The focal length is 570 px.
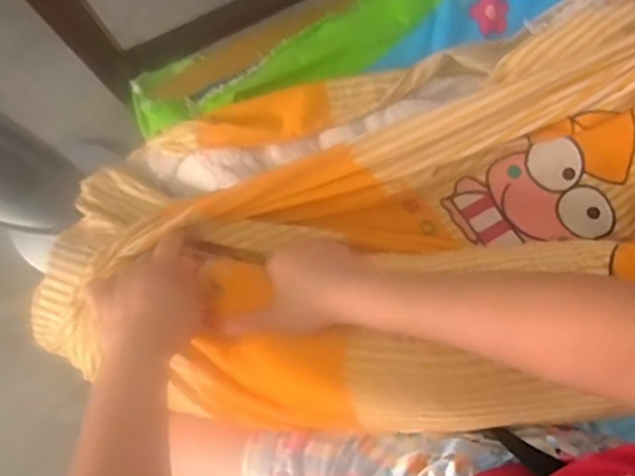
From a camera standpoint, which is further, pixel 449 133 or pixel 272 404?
pixel 449 133

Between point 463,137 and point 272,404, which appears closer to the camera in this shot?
point 272,404

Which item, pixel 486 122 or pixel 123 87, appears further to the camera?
pixel 123 87

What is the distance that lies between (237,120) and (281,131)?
0.05 m

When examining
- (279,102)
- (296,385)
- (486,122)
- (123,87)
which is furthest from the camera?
(123,87)

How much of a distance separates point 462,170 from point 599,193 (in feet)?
0.53

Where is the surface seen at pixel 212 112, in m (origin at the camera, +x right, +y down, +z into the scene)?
(-0.114, -0.138, 0.661)

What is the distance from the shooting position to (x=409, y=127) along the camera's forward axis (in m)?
0.55

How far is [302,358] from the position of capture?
0.48 metres

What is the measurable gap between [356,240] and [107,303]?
0.24m

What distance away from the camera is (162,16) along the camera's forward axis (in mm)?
1518

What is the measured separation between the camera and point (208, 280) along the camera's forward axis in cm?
53.8

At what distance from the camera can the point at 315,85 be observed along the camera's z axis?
25.74 inches

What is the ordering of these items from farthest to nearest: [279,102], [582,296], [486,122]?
[279,102] > [486,122] > [582,296]

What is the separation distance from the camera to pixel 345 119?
0.65 m

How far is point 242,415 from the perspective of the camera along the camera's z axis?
52.4 centimetres

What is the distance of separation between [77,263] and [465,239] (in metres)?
0.40

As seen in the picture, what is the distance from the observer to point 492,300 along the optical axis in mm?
385

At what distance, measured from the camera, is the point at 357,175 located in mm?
561

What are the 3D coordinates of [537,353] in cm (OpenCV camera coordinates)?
(14.8, 7.8, 36.3)

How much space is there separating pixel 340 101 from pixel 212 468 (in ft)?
1.38

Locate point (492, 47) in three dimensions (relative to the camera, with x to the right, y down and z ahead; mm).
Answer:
(209, -224, 673)

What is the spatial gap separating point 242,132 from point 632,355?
0.47 m
